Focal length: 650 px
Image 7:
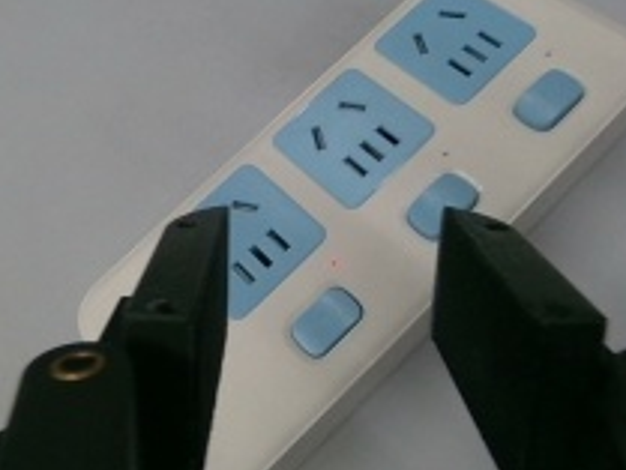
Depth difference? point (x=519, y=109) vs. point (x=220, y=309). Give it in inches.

~3.1 in

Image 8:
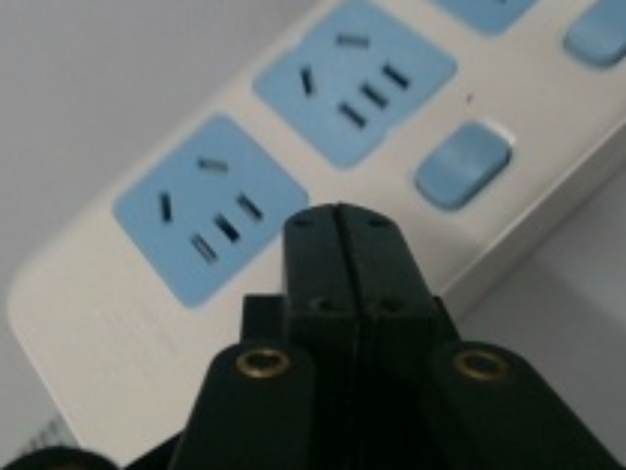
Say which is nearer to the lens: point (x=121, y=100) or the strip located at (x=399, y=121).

the strip located at (x=399, y=121)

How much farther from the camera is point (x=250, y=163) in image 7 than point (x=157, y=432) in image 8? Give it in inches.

2.6 in

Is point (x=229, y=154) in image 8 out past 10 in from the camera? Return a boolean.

false

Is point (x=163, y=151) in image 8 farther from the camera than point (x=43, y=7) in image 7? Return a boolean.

false

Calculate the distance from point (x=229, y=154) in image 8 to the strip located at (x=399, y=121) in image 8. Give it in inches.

~1.5 in

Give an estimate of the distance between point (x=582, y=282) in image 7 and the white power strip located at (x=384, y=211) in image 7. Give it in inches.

~2.4 in

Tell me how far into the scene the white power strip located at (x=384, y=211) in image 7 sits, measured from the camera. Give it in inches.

~6.8 in

